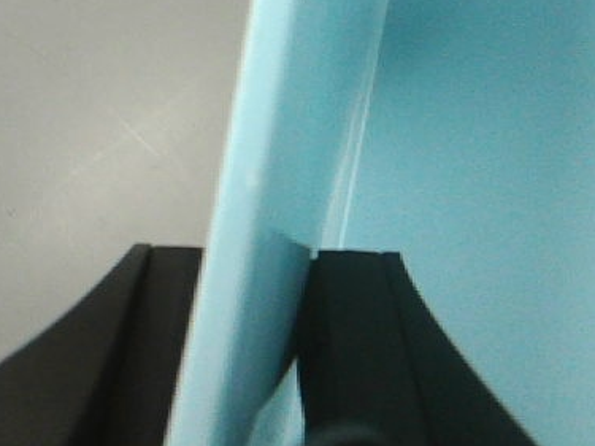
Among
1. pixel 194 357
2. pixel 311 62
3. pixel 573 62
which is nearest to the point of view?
pixel 194 357

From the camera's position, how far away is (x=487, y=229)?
0.670 ft

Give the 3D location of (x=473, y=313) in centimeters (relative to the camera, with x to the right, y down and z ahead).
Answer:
(4.5, 2.3, 20.7)

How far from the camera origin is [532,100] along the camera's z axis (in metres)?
0.197

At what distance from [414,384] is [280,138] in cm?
3.2

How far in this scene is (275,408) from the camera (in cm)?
12.0

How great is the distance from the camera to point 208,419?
80 mm

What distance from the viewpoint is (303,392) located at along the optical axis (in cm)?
10.4

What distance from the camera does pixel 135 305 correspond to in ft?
0.331

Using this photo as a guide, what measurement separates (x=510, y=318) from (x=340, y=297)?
115 millimetres

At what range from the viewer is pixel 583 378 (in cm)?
20.7

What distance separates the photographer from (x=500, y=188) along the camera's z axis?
202 millimetres

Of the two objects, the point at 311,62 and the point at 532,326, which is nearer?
the point at 311,62

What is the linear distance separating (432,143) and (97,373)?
0.466ft

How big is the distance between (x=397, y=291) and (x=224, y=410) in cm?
3.3

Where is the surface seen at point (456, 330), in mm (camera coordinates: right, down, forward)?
(40, 27, 209)

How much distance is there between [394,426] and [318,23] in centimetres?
5.7

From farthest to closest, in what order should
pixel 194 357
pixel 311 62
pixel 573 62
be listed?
1. pixel 573 62
2. pixel 311 62
3. pixel 194 357

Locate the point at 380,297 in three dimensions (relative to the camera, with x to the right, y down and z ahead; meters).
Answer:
(0.011, 0.009, 0.104)

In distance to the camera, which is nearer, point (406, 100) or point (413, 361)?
point (413, 361)

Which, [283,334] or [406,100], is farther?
[406,100]

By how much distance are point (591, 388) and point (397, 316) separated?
12.5 cm

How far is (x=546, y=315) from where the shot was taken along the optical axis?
0.673ft
